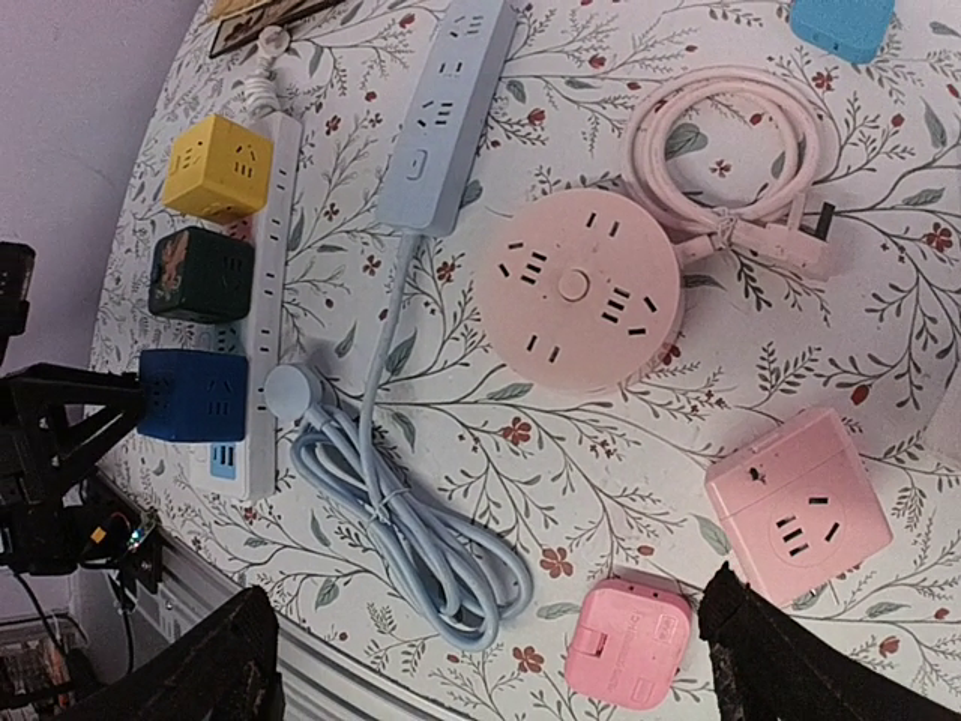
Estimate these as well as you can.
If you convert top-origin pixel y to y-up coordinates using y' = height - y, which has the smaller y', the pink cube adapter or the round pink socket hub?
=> the pink cube adapter
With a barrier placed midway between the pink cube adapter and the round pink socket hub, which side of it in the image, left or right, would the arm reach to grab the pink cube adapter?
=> right
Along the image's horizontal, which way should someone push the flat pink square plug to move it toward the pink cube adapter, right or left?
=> right
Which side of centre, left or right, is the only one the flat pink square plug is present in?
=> right
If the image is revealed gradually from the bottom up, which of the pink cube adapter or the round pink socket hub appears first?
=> the pink cube adapter
